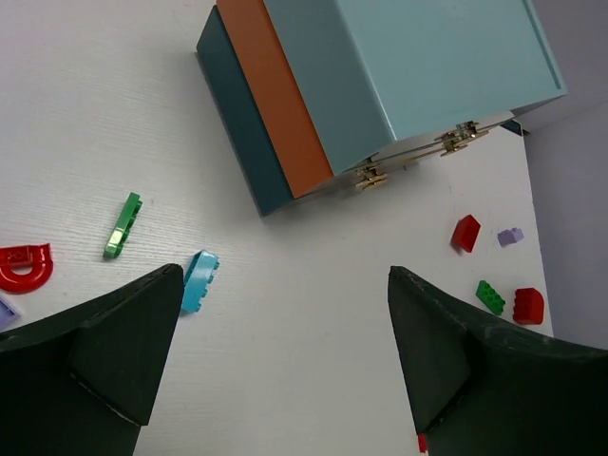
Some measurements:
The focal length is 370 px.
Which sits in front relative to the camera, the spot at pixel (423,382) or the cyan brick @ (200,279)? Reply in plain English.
That would be the spot at pixel (423,382).
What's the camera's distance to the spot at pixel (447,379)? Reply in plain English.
Around 90 millimetres.
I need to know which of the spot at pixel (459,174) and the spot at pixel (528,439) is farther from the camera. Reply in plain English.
The spot at pixel (459,174) is more distant.
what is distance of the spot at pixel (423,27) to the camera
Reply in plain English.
About 325 millimetres.
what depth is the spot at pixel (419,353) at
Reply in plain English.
111 millimetres from the camera.
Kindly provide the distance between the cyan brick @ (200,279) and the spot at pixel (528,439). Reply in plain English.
About 351 millimetres.
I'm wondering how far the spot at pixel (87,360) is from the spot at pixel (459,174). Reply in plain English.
My estimate is 720 millimetres.
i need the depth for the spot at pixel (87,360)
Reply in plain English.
It's about 83 millimetres away.
